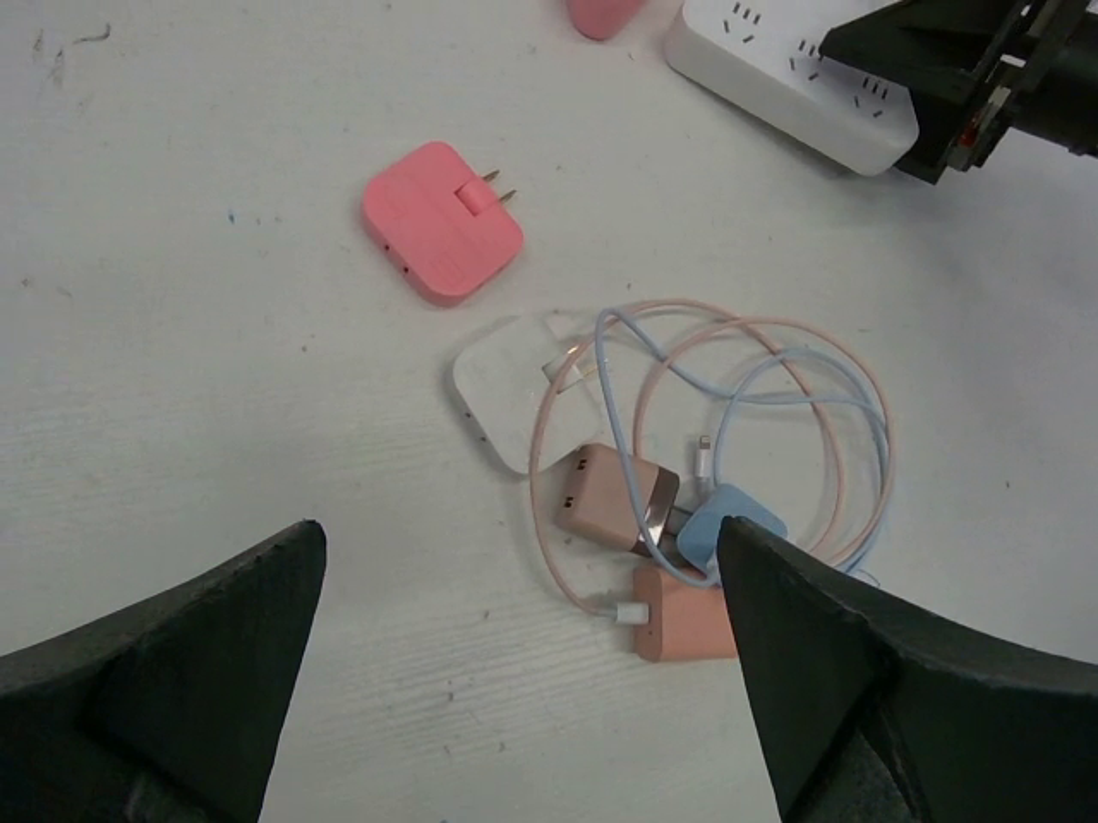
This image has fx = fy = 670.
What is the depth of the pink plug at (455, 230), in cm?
29.2
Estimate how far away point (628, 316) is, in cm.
34.2
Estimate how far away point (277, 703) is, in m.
0.120
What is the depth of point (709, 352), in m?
0.358
